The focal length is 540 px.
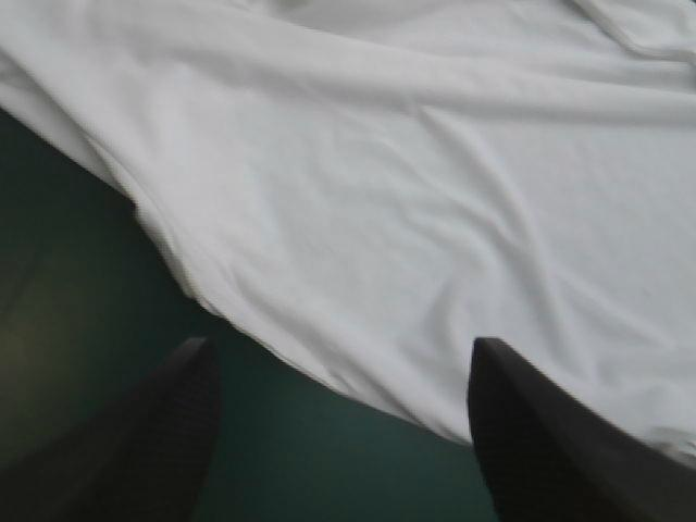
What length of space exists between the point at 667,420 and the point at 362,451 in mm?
201

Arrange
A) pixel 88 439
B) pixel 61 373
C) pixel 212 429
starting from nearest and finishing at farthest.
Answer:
pixel 88 439 < pixel 212 429 < pixel 61 373

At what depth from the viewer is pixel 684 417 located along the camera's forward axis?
0.355 meters

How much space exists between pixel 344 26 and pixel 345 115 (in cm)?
6.0

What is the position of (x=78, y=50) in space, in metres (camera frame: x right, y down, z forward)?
(-0.160, -0.111, 0.328)

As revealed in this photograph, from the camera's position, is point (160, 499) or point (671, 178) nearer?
point (160, 499)

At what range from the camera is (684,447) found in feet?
1.158

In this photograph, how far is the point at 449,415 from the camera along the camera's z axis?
0.333 metres

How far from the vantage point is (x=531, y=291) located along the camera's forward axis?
1.151 feet

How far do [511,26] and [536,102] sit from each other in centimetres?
5.7

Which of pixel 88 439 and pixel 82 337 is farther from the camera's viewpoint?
pixel 82 337

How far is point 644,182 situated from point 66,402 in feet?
1.274

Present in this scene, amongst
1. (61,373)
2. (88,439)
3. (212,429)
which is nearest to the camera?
(88,439)

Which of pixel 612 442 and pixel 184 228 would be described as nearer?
pixel 612 442

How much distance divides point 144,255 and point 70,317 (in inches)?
2.08

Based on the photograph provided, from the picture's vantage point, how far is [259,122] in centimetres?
34.3

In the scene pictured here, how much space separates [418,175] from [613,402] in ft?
0.634

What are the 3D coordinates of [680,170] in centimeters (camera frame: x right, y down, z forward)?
(23.2, -4.4, 37.5)

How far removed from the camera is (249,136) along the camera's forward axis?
34.1 centimetres

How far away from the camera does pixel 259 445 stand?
31.6cm

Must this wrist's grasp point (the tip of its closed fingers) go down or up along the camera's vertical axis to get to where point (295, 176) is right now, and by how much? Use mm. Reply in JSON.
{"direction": "up", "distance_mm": 68}

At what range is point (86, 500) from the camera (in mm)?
62

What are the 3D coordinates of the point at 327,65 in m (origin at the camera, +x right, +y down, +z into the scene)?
(-0.010, -0.108, 0.346)

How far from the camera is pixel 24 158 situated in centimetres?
32.0

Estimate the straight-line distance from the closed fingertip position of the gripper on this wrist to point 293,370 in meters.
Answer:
0.213

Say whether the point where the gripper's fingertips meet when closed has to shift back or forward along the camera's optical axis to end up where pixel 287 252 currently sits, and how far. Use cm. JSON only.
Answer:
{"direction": "forward", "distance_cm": 21.2}

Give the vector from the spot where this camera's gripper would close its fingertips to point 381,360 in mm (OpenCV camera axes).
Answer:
(22, 47, 212)
